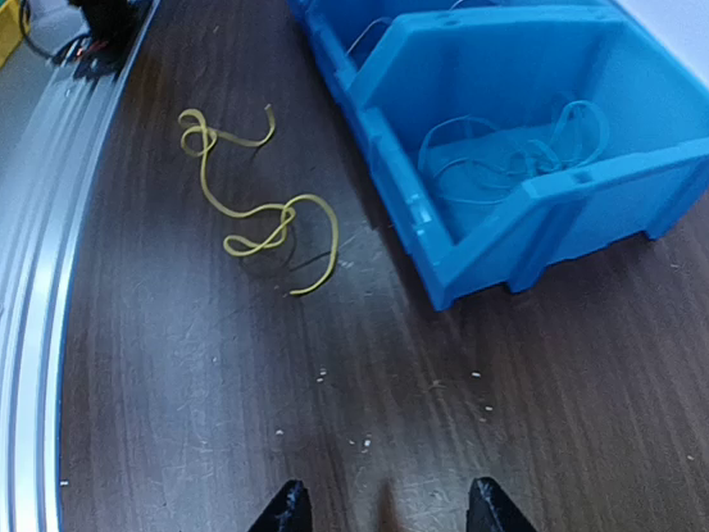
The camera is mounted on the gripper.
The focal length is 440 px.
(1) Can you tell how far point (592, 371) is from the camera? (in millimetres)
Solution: Point (592, 371) sits about 241 millimetres away.
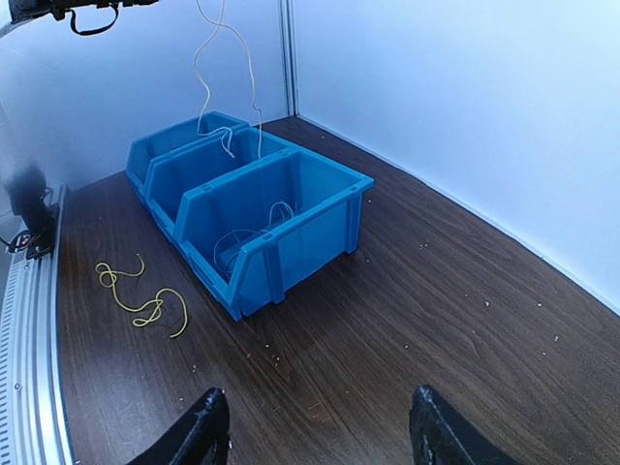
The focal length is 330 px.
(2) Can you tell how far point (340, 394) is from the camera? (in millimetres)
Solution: Point (340, 394) sits about 316 millimetres away.
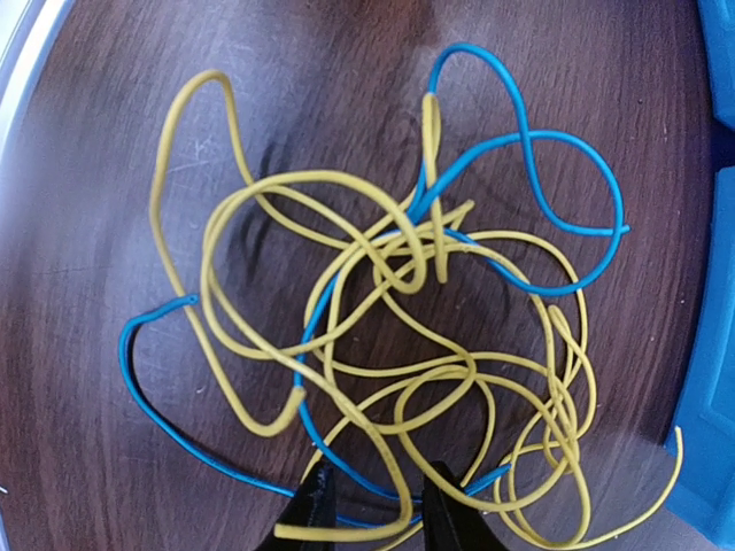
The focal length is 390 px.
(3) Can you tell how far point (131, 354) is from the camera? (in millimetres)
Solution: Point (131, 354) sits about 94 millimetres away.
